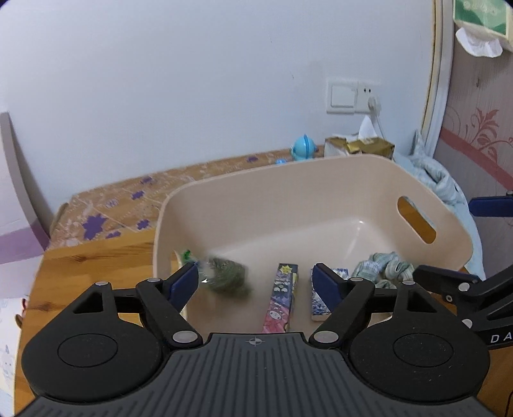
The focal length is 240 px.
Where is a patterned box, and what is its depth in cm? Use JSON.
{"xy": [281, 298], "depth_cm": 24.8}
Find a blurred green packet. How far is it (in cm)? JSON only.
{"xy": [226, 276], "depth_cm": 26.9}
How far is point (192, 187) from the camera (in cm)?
26.4
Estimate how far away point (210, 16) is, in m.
0.348
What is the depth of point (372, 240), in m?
0.330
